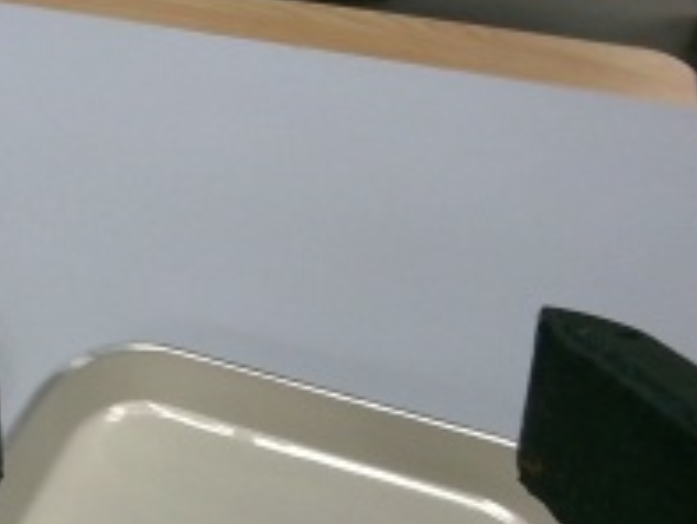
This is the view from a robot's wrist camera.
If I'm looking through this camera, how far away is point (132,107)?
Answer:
33.6 centimeters
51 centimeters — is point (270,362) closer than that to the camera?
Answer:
yes
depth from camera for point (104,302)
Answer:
24.7 centimeters
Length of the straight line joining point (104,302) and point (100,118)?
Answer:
11.4 centimeters
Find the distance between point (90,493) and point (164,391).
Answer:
3.6 centimeters
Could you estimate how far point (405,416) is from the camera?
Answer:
20.4 centimeters
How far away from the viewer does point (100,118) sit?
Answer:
32.7 centimeters
